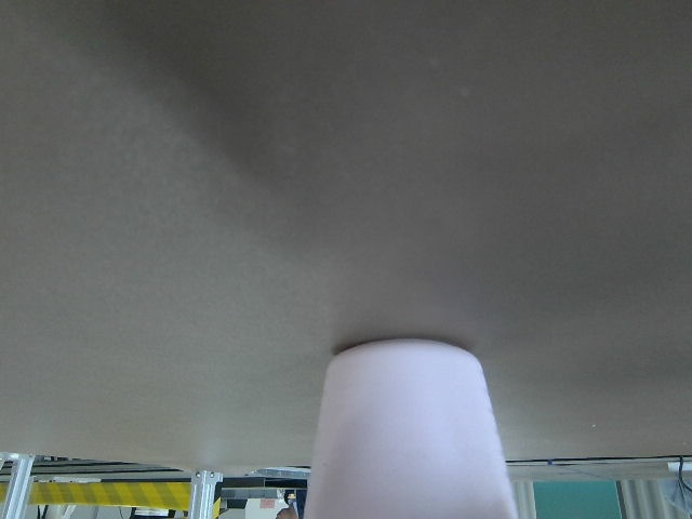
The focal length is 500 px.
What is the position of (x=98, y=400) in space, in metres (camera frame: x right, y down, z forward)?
(-0.143, 0.080, 0.290)

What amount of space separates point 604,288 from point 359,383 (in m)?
0.077

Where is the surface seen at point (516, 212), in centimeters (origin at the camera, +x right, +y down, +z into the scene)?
(3.3, -1.0, 9.7)

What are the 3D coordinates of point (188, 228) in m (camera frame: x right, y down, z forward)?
(-0.033, -0.007, 0.104)

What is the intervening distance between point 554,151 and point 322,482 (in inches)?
4.56

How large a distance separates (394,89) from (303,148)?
19 mm

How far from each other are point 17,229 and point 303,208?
2.41 inches

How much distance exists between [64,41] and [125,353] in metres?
0.155

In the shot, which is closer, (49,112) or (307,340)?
(49,112)

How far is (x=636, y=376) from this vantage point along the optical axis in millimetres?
224

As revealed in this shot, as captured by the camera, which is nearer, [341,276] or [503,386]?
[341,276]

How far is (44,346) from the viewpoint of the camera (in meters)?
0.186

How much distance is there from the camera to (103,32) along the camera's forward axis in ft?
0.198

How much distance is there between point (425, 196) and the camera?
92mm

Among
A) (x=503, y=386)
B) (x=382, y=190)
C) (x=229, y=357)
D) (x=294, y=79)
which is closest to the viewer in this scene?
(x=294, y=79)

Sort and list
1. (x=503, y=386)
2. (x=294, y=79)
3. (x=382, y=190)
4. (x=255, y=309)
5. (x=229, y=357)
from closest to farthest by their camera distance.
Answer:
(x=294, y=79) < (x=382, y=190) < (x=255, y=309) < (x=229, y=357) < (x=503, y=386)

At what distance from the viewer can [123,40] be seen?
0.061 metres

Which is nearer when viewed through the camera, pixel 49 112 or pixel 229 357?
pixel 49 112

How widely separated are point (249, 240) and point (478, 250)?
51 millimetres

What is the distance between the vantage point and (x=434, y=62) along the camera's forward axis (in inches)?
2.52

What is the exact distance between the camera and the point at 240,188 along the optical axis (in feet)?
0.297

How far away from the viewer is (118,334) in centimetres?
17.2

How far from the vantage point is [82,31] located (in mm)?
60
